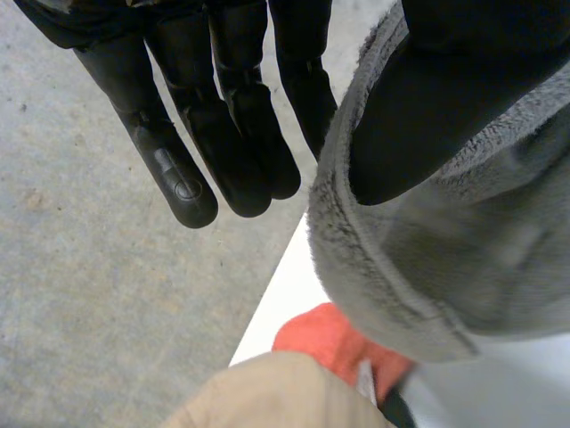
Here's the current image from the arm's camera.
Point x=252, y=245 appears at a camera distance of 66.9 cm.
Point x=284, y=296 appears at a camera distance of 58.8 cm.
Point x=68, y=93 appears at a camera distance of 55.2 cm.
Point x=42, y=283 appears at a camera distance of 53.8 cm.
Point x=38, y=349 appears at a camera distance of 53.6 cm.
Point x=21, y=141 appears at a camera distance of 52.8 cm.
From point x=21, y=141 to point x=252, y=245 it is 40.4 cm.
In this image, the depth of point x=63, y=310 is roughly 54.9 cm.
